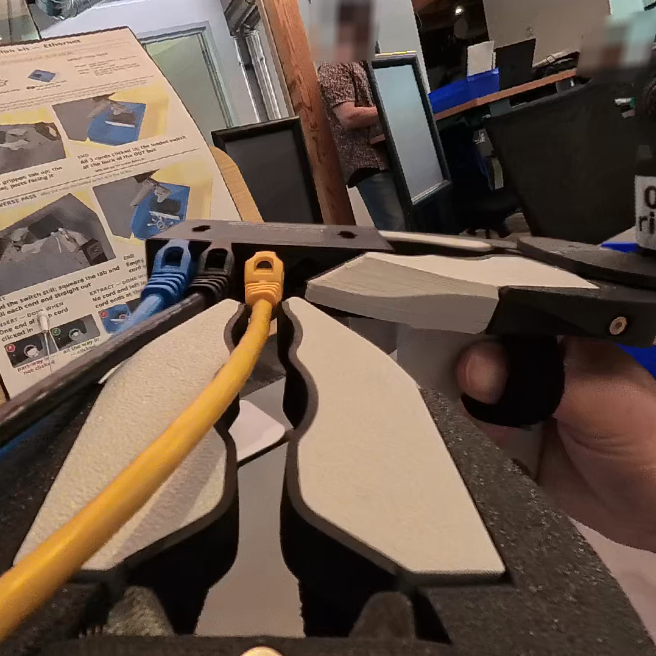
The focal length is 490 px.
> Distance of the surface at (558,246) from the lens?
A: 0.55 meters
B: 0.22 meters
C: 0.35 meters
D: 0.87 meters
B
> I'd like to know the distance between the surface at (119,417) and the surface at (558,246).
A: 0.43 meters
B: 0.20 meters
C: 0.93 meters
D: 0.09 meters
B
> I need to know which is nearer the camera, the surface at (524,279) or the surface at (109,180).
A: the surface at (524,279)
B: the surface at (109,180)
A
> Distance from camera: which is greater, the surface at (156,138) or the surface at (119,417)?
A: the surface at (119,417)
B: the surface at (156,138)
B
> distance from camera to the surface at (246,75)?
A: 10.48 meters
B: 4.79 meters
B
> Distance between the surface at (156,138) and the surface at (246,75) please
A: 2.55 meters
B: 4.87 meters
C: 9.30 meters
B
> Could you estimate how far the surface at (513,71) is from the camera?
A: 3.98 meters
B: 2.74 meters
B
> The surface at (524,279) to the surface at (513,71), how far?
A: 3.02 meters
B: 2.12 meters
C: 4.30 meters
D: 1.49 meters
A
